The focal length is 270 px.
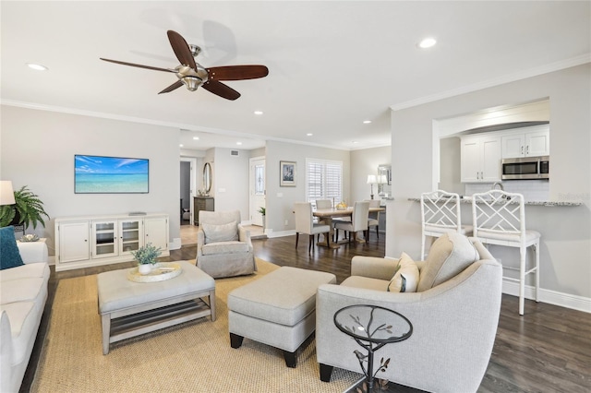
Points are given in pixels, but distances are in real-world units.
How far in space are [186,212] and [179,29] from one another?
29.3 feet

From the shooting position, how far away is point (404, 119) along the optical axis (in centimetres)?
416

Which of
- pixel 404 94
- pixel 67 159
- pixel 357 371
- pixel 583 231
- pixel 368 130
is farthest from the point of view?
pixel 368 130

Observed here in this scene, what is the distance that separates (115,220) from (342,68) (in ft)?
13.6

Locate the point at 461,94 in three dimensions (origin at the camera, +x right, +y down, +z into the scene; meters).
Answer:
(2.16, -1.33, 3.55)

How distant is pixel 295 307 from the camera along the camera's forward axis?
1811mm

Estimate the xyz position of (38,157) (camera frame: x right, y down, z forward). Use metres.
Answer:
(-3.98, -0.61, 4.22)

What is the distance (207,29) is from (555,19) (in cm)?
276

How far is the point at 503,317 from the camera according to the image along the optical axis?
8.53 ft

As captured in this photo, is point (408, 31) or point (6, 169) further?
point (6, 169)

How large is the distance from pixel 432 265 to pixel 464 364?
1.67 ft

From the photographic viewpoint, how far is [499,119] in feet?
14.8

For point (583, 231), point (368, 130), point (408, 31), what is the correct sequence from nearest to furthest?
point (408, 31)
point (583, 231)
point (368, 130)

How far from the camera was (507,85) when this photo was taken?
3180mm

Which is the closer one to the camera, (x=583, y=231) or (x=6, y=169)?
(x=583, y=231)

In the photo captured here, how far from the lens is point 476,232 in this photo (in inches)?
117

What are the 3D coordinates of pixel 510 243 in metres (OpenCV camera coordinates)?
(2.15, 0.47, 2.73)

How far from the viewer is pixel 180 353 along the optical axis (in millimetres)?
2035

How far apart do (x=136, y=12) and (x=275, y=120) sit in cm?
324

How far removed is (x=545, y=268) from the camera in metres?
2.97

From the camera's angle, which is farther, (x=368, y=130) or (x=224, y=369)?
(x=368, y=130)

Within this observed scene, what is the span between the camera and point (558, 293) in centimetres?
289

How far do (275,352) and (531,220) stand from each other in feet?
10.2
